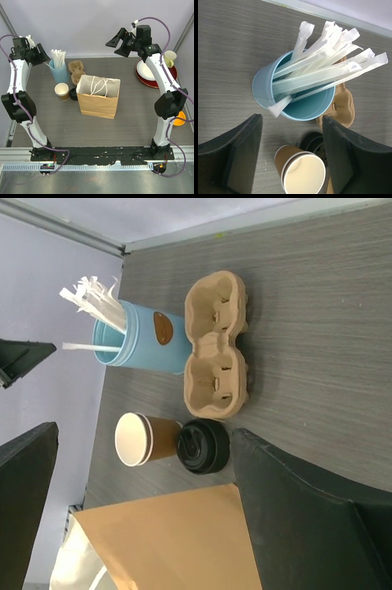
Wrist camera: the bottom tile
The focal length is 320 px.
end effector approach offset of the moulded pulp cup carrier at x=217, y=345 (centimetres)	26.6
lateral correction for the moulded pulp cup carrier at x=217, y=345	right
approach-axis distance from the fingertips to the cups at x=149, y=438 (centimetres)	18.8
